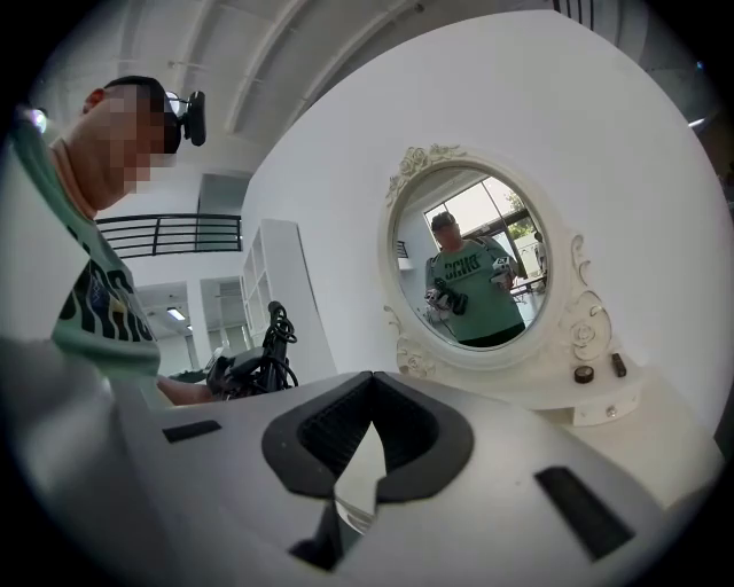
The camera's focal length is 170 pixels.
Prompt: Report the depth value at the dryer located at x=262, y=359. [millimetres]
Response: It's about 237 mm away.

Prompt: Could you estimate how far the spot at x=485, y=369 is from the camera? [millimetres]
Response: About 413 mm from the camera.

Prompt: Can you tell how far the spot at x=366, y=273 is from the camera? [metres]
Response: About 0.700 m from the camera.

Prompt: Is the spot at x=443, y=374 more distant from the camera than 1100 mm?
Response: No.

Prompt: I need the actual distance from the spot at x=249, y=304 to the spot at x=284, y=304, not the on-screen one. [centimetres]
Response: Looks like 68.1 cm.

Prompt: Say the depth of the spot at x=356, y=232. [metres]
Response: I'd estimate 0.716 m.

